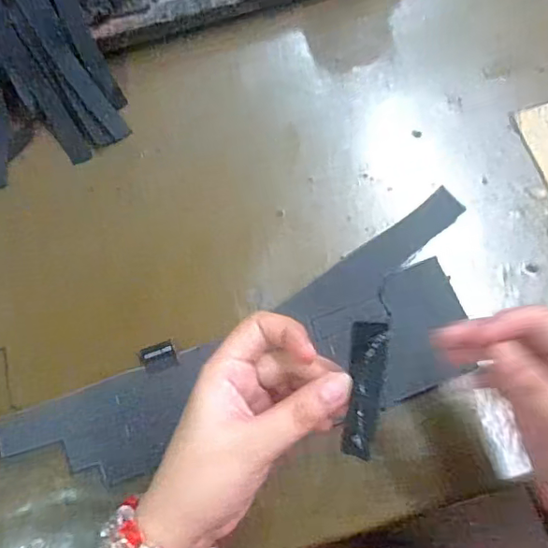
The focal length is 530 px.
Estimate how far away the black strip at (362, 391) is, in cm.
24.7
